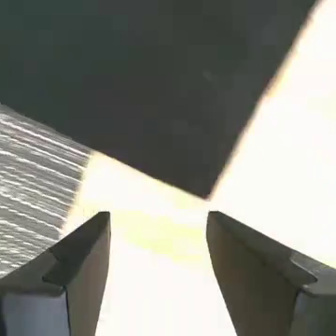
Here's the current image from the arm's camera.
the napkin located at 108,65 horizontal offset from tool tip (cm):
left: 2.0
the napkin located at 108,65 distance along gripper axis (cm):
5.5
